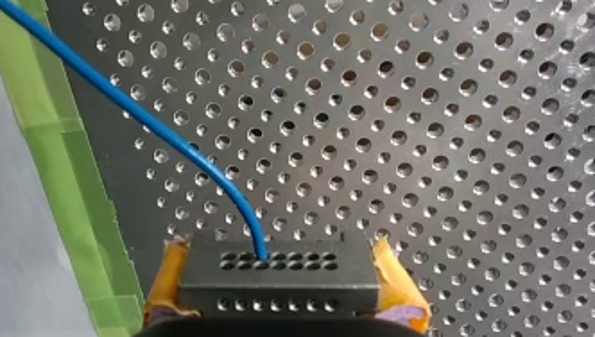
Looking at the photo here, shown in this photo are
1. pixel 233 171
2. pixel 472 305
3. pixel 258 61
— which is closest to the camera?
pixel 258 61

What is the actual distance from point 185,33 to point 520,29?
0.176 meters

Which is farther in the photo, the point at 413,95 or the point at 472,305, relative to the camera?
the point at 472,305

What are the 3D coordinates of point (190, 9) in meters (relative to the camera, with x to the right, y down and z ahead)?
(-0.058, -0.086, 0.292)

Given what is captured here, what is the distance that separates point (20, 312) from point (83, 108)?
176 millimetres

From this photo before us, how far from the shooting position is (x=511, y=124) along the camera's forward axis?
12.07 inches

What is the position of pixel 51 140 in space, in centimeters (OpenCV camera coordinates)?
(-15.2, -1.7, 32.7)

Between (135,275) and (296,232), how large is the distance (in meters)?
0.116

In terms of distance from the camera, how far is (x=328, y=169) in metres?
0.323

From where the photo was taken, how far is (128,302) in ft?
1.212

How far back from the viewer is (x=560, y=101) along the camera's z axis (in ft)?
0.986

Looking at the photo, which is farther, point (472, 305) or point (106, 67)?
point (472, 305)

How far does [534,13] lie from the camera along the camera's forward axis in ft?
0.934

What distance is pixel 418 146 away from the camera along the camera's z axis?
1.032 feet

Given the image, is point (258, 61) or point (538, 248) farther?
point (538, 248)

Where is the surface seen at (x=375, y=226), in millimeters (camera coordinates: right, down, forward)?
(48, 36, 336)

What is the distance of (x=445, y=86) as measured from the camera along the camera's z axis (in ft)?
0.986

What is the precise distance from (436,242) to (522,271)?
57 mm

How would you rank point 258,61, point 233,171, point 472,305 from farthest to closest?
point 472,305 → point 233,171 → point 258,61

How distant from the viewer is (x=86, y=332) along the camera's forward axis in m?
0.384

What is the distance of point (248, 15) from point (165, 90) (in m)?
0.065

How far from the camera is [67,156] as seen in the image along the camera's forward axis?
0.330m

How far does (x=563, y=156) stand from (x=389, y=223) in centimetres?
10.2
